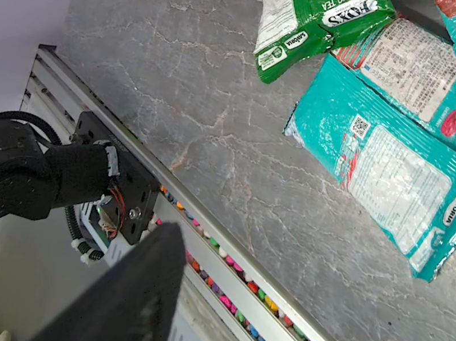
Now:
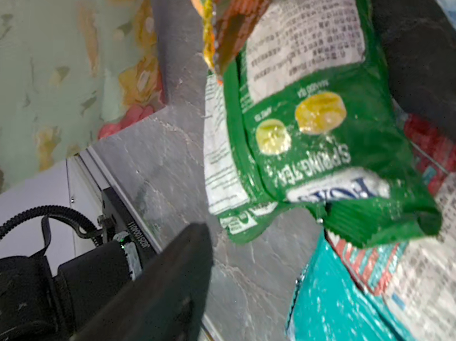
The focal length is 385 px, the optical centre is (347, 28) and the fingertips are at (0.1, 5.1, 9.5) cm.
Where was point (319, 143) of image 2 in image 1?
out of view
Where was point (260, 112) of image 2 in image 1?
out of view
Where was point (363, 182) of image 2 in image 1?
[366, 3]
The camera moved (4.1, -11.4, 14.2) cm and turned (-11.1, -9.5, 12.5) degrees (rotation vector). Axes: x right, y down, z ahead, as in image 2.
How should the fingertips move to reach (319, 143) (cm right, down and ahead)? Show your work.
Match in image 1: out of view, so can't triangulate
Estimated depth ≈ 11.4 cm
Right of the camera ≈ -0.9 cm
Down from the camera ≈ 3.2 cm
From the fingertips = (right, down, depth) - fingertips = (-0.9, 3.2, 11.4) - (0.1, 5.1, 9.5) = (-1.0, -1.9, 1.9) cm
Would the fingertips close on that exact spot? no
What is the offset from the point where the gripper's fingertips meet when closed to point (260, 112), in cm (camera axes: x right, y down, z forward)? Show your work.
Match in image 1: out of view, so can't triangulate
Estimated depth ≈ 13.0 cm
Right of the camera = (x - centre x) × depth / focal length = (260 - 347) × 13.0 / 385 = -2.9 cm
Down from the camera = (y - centre y) × depth / focal length = (112 - 28) × 13.0 / 385 = 2.8 cm
From the fingertips = (right, down, depth) - fingertips = (-2.9, 2.8, 13.0) - (0.1, 5.1, 9.5) = (-3.0, -2.3, 3.5) cm
Would the fingertips close on that exact spot? no
